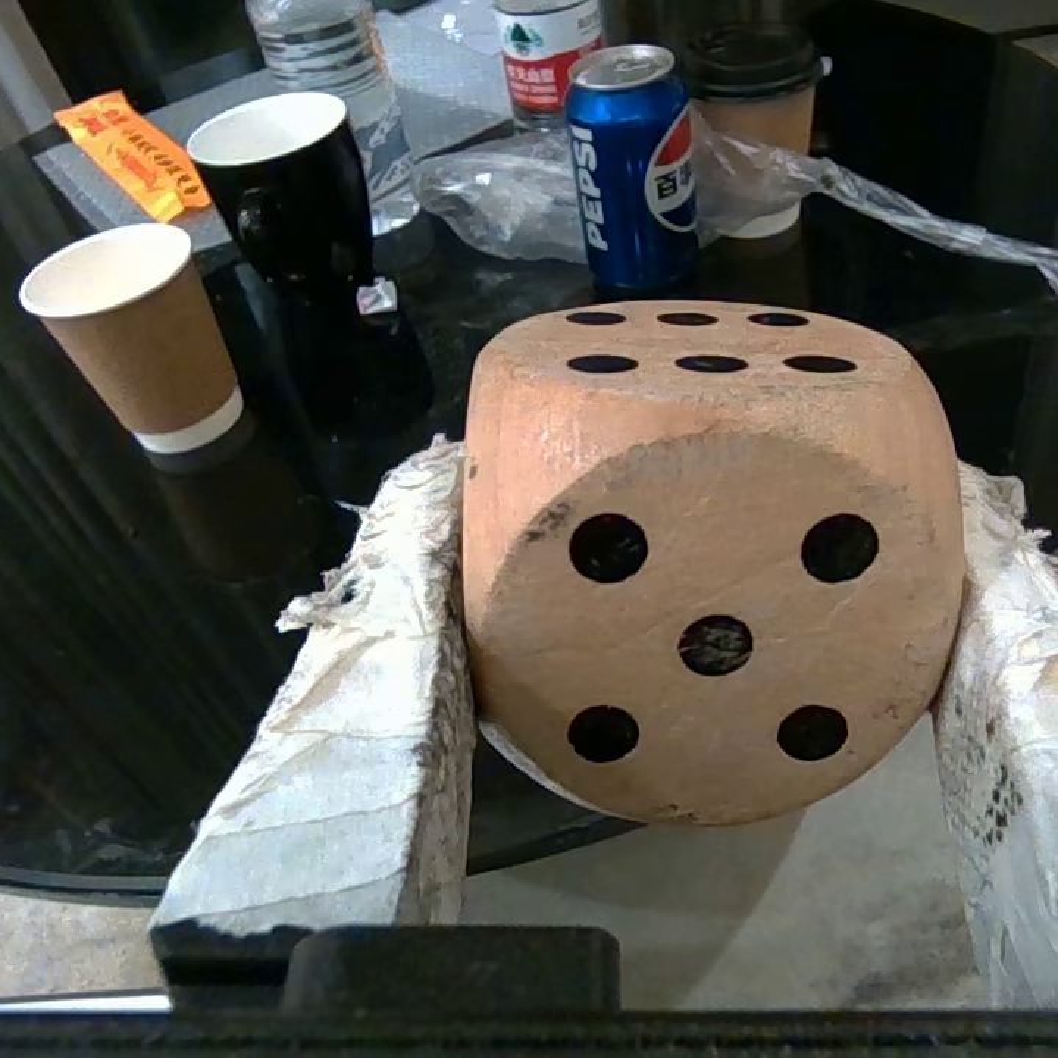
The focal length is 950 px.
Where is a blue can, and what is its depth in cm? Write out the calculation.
Position in the image: (628, 100)
Edges: (575, 175), (689, 161)
Apparent size = sqrt((689 - 575)**2 + (175 - 161)**2) = 115 px
Real size ~ 6.2 cm
Distance from the camera = focal length * real size / apparent size = 950 * 6.2 / 115 = 51.2 cm
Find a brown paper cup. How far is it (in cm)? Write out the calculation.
Position in the image: (112, 291)
Edges: (93, 235), (166, 454)
Apparent size = sqrt((166 - 93)**2 + (454 - 235)**2) = 231 px
Real size ~ 11.5 cm
Distance from the camera = focal length * real size / apparent size = 950 * 11.5 / 231 = 47.3 cm
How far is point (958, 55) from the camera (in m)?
0.728
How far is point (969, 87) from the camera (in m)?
0.689
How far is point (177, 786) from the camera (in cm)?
35.9
